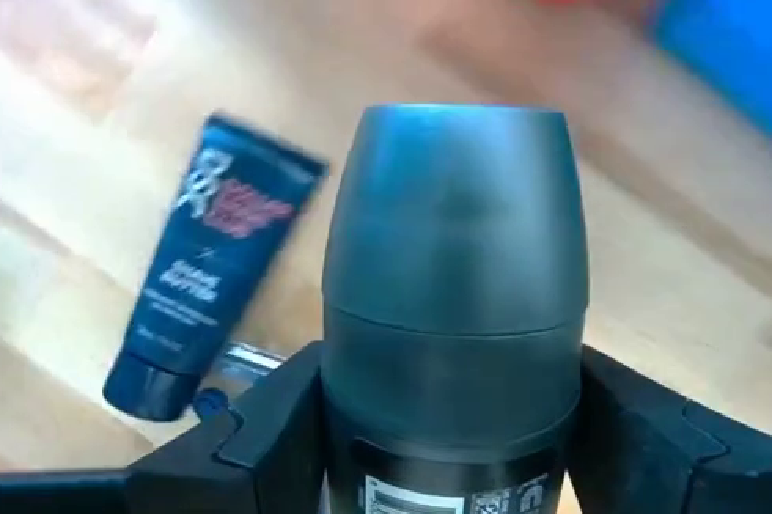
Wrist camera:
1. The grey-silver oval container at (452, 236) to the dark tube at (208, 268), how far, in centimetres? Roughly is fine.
Approx. 12 cm
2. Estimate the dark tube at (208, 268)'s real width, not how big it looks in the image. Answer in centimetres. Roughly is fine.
Approx. 4 cm
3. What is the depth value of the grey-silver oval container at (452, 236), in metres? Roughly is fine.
Approx. 0.07 m
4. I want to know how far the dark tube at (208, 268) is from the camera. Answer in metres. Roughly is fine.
Approx. 0.17 m
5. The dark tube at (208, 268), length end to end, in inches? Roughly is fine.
Approx. 4 in
